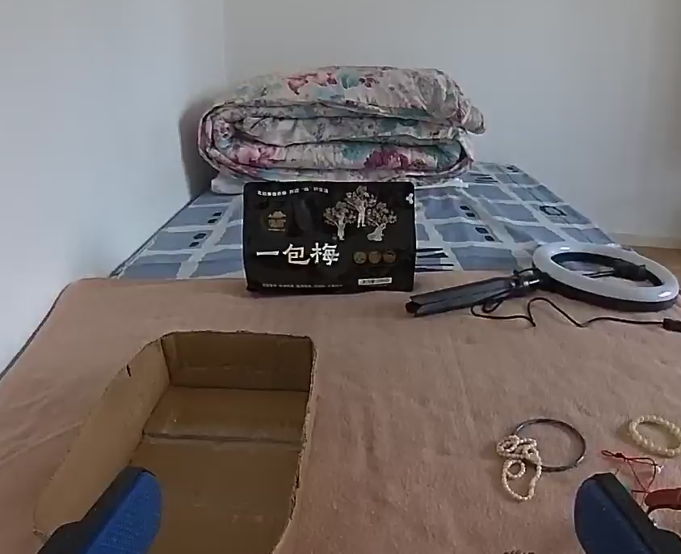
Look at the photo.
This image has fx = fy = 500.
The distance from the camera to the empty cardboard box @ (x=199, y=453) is 0.40 m.
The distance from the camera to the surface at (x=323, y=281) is 0.68 m.
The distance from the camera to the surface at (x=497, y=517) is 0.33 m.
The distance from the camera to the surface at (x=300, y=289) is 0.69 m.
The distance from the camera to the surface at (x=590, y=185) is 1.77 m.
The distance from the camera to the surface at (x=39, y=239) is 0.64 m.
